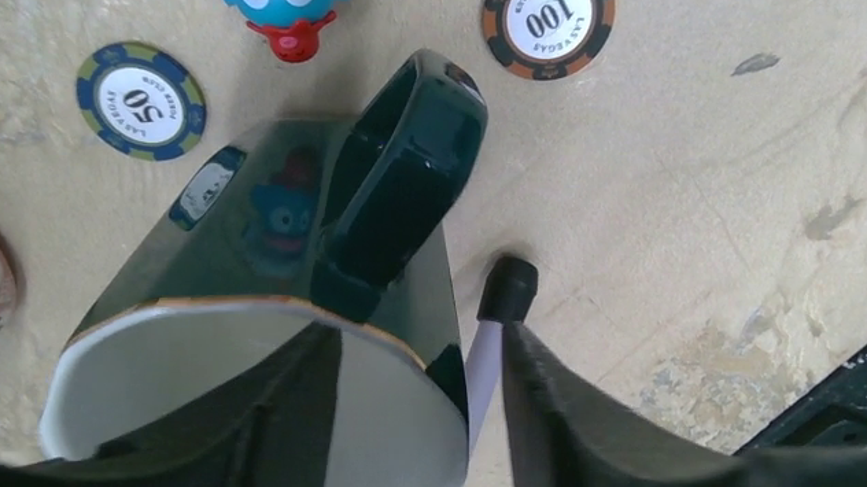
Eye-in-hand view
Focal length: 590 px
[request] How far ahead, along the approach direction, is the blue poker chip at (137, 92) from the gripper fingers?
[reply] 3.1 in more.
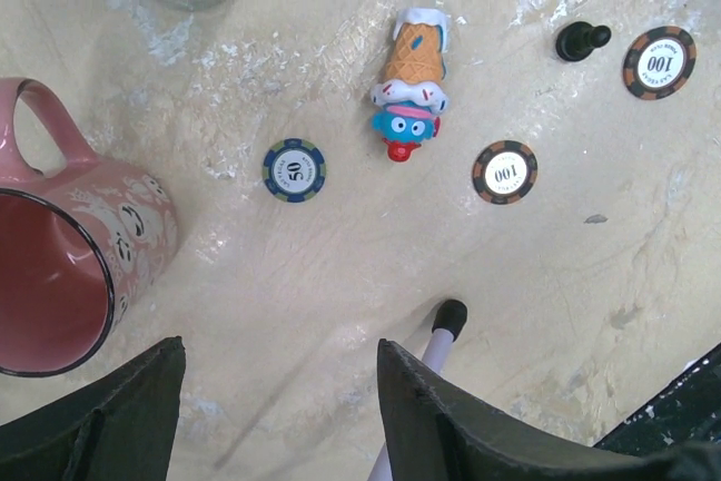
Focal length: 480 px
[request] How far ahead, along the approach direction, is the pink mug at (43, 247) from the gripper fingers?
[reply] 3.9 in more.
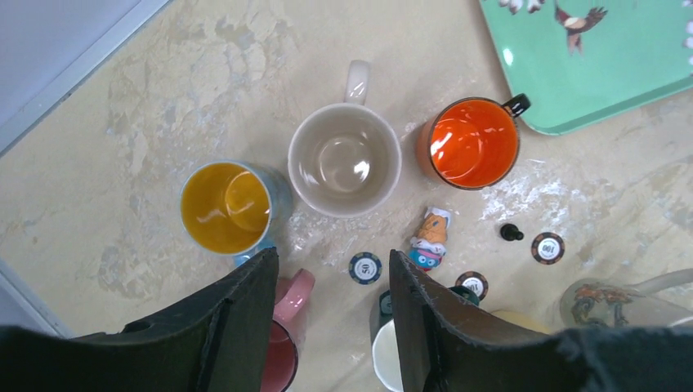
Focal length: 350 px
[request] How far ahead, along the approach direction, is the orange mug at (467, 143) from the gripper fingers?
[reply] 9.5 in more.
